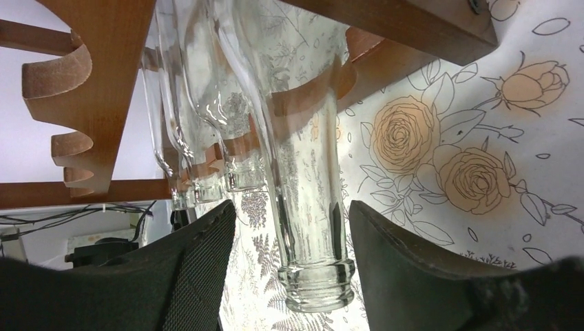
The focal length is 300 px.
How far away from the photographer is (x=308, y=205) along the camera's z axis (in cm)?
11.3

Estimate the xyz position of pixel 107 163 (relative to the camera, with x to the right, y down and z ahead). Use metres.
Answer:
(-0.144, -0.005, 0.226)

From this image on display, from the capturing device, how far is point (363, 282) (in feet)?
0.381

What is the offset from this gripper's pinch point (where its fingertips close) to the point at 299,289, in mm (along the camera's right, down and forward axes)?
(3, 26, -40)

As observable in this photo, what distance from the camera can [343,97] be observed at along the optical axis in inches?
6.23

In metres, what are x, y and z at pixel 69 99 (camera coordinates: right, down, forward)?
(-0.093, -0.028, 0.121)

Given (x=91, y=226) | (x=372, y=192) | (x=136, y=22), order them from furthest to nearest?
(x=91, y=226)
(x=372, y=192)
(x=136, y=22)

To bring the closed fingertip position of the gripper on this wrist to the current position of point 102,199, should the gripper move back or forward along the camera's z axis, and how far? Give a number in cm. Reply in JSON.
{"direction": "forward", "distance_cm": 23.4}

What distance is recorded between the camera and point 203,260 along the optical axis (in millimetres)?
93

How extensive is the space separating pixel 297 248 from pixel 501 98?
97 mm

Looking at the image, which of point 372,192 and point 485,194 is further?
point 372,192

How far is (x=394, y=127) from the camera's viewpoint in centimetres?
15.4

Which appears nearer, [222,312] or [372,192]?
[372,192]

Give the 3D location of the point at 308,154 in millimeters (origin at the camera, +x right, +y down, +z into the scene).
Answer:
(5, -5, 112)

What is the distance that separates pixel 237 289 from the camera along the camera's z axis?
0.324 meters

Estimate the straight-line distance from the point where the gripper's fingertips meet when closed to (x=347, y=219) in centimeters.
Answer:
4.9

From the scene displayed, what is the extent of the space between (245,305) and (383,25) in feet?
0.976

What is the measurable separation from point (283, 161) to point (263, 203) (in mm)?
167

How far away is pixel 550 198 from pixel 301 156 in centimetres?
8.7

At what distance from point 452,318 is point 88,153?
0.722 feet

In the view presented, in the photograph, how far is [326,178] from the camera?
0.375 feet

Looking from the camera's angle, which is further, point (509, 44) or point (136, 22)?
point (509, 44)

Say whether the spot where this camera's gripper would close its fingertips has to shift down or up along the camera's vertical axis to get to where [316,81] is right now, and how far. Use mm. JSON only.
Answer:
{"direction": "up", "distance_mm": 50}

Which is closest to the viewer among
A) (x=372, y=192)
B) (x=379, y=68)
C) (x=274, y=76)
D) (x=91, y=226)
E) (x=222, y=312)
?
(x=274, y=76)

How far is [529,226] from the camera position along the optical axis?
106mm

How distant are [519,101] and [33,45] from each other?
0.391 m

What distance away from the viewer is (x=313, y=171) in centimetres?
11.3
